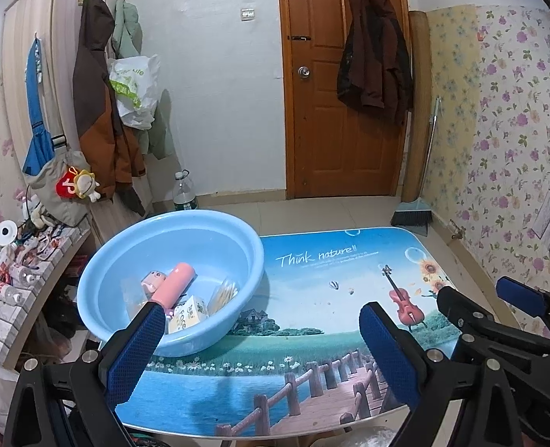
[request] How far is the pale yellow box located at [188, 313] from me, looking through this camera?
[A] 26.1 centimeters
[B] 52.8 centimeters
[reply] [A]
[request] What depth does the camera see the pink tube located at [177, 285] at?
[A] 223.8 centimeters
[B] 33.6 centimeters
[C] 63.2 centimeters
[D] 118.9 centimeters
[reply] [B]
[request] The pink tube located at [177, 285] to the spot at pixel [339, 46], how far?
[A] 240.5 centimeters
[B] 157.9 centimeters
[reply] [B]
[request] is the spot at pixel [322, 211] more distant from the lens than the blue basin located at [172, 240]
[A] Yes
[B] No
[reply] [A]
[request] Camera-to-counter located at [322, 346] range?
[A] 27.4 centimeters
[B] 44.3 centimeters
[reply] [A]
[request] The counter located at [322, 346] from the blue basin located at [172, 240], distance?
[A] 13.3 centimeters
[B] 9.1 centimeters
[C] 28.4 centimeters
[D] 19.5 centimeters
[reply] [C]
